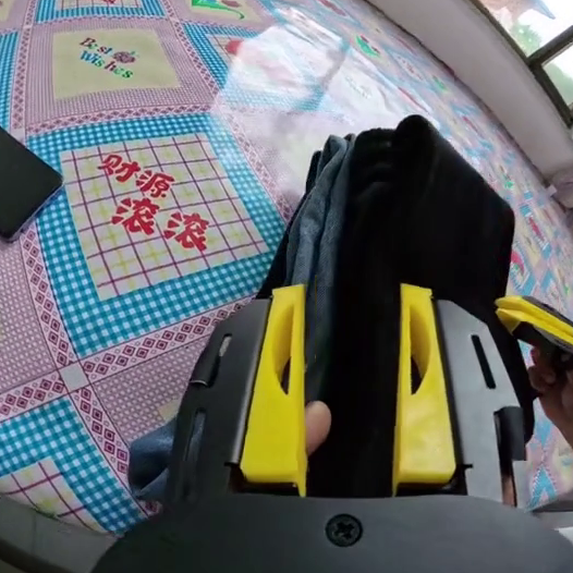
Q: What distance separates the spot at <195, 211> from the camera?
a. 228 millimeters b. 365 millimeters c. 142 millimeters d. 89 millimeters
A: a. 228 millimeters
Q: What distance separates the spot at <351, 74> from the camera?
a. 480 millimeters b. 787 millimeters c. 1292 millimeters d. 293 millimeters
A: a. 480 millimeters
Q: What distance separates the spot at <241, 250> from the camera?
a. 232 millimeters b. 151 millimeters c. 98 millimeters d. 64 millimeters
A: a. 232 millimeters
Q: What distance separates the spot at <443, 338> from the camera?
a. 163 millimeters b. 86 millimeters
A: b. 86 millimeters
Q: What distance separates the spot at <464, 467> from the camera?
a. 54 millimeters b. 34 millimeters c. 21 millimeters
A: a. 54 millimeters
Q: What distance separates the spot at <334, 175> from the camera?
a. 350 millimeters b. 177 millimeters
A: b. 177 millimeters
